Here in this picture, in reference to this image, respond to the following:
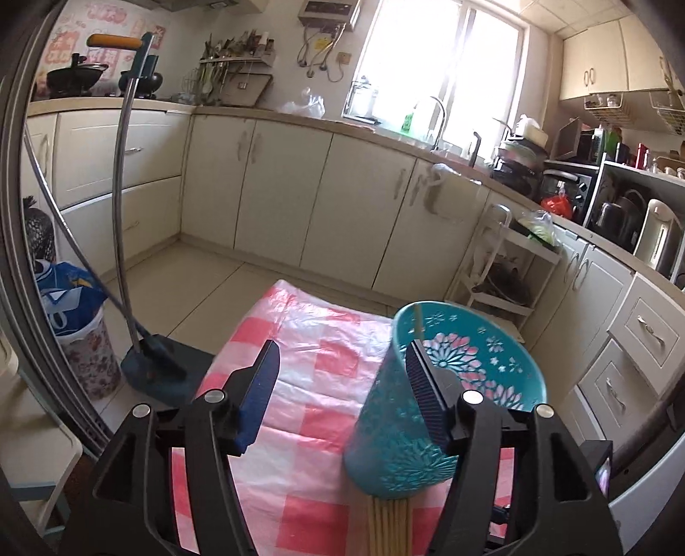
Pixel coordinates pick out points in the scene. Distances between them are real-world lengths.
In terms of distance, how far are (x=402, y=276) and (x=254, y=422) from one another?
4.049 ft

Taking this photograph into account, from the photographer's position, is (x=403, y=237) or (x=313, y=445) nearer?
(x=313, y=445)

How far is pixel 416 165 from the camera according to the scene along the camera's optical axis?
1.03 metres

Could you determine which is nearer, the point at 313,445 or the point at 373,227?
the point at 313,445

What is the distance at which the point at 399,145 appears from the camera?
1.00m

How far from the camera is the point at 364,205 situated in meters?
1.14

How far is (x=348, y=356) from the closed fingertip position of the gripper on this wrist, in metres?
0.23

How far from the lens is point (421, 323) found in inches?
8.26

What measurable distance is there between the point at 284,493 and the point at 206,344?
2.567 feet

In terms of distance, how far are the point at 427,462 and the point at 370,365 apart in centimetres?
21.9

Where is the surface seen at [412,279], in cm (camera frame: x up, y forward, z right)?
(-0.8, 126.2, 35.3)

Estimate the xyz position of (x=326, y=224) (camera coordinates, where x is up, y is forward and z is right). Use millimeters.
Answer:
(246, 1199, -70)

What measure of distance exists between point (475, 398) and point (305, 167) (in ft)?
3.84

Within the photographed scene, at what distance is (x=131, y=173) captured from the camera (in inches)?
30.54

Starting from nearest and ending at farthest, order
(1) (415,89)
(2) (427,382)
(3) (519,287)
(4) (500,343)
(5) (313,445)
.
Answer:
1. (2) (427,382)
2. (4) (500,343)
3. (5) (313,445)
4. (3) (519,287)
5. (1) (415,89)

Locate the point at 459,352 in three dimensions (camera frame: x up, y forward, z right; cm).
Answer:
(-6.9, 22.0, 10.9)

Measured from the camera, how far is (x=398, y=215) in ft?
3.73

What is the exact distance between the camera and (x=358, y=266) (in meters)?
1.27

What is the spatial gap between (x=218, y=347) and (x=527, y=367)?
89.7 centimetres

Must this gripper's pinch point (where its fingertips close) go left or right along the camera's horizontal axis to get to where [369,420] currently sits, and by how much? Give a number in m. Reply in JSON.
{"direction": "right", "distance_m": 0.021}

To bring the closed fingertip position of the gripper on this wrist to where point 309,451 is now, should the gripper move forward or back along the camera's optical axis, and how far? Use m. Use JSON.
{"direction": "forward", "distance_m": 0.083}

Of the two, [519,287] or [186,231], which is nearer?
[519,287]

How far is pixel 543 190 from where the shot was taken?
124.1 cm

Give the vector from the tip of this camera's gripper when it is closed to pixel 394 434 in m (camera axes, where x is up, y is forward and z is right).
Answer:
(-0.064, 0.011, 0.033)

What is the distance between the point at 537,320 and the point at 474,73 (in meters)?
1.64

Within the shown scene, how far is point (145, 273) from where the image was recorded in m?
1.01

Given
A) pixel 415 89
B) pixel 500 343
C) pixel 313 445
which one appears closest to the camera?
pixel 500 343
